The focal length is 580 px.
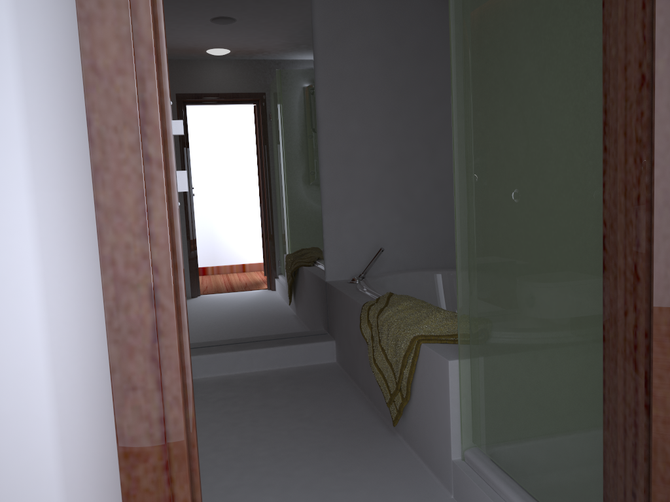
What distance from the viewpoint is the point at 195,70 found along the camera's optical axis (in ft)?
10.6

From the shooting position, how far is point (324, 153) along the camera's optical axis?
3457 mm

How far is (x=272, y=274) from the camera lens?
343 cm

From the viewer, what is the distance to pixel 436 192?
365 centimetres

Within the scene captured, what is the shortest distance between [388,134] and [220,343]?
5.27ft

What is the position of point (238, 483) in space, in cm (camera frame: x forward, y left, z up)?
(202, 34, -81)

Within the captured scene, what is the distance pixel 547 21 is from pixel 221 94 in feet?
7.52

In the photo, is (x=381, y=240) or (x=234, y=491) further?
(x=381, y=240)

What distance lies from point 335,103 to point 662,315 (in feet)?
9.23

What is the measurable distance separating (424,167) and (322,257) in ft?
2.80

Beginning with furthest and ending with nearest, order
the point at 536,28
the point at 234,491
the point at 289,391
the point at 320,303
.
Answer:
1. the point at 320,303
2. the point at 289,391
3. the point at 234,491
4. the point at 536,28

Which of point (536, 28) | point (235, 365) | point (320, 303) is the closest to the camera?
point (536, 28)

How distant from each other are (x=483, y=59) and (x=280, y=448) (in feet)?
5.25

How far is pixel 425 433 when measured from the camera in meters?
2.06

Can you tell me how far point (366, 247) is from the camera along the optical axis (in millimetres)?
3569

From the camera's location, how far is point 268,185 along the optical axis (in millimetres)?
3375

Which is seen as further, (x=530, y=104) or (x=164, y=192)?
(x=530, y=104)

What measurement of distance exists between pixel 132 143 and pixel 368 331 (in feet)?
6.37

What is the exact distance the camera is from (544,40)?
4.31 feet

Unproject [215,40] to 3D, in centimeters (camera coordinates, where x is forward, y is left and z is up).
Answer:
(323, 67, 117)

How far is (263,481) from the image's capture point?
2.03 meters

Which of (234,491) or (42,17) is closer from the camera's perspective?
(42,17)

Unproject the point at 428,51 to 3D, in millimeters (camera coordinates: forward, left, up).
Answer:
(3550, -574, 1219)
